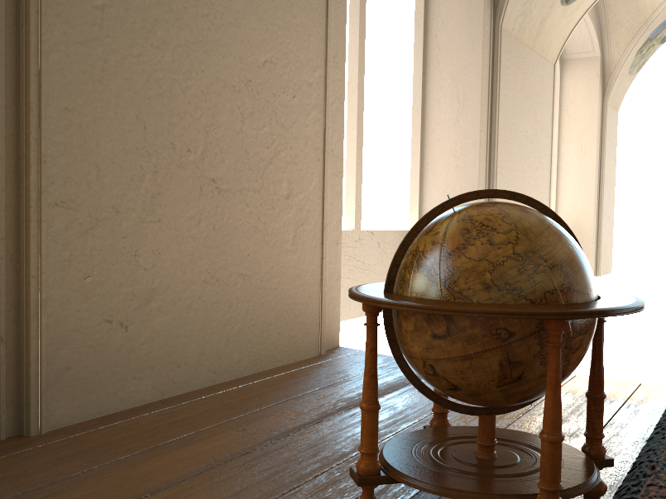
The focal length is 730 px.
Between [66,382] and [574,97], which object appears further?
[574,97]

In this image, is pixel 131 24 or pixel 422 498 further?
pixel 131 24

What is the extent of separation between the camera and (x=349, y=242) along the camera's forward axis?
9.28 m

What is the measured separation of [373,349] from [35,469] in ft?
6.22

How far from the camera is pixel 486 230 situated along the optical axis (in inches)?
116

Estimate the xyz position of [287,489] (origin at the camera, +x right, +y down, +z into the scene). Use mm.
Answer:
(-216, 1145, 3491)

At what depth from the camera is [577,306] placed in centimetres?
275

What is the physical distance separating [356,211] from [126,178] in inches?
192

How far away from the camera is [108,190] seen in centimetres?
469

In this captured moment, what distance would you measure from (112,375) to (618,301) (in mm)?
3210

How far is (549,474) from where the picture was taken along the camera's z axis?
107 inches

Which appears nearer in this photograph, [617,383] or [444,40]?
[617,383]

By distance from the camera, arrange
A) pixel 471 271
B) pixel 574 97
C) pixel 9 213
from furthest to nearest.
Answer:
pixel 574 97
pixel 9 213
pixel 471 271

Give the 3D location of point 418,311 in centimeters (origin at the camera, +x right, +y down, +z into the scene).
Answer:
(32, 24, 275)

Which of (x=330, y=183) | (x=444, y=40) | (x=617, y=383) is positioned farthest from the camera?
(x=444, y=40)

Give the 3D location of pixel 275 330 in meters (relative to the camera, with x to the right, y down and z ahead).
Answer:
(-0.49, 0.70, 6.29)

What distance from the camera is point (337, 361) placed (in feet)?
21.7

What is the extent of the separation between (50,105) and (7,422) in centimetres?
184

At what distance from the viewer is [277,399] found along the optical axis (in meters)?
5.21

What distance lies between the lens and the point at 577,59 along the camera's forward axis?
17.4 m

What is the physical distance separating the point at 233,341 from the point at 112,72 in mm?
2251

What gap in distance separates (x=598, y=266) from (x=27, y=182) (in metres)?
15.8

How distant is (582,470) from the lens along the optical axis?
3.11 m
